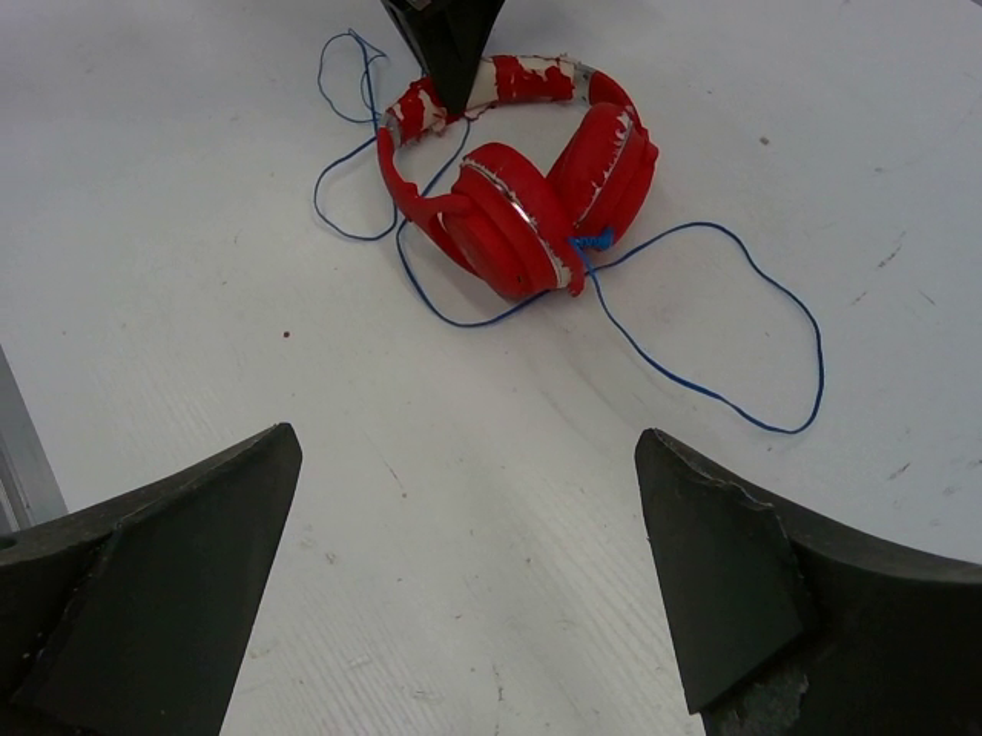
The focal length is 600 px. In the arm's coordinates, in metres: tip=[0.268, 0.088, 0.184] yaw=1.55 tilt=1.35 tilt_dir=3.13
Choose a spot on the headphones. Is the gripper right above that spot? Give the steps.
Headphones: at (510, 223)
Where the gripper would land: (490, 560)
Offset right in the image ≈ 0.011 m
Offset up in the image ≈ 0.151 m
Image right, in the arm's axes = (cos(yaw), sin(yaw)) = (cos(1.55), sin(1.55)) = (0.021, 1.000)
Image up, in the arm's axes = (-sin(yaw), cos(yaw)) = (-1.000, 0.021)
Move = offset right * image right + offset up * image up = 0.011 * (0.021, 1.000) + 0.151 * (-1.000, 0.021) = (-0.151, 0.014) m
New position = tip + move = (0.268, 0.088) + (-0.151, 0.014) = (0.117, 0.102) m
Length of the move = sqrt((-0.151)^2 + 0.014^2) = 0.152 m
Lined up (within 0.02 m)? 0.152 >= 0.02, so no
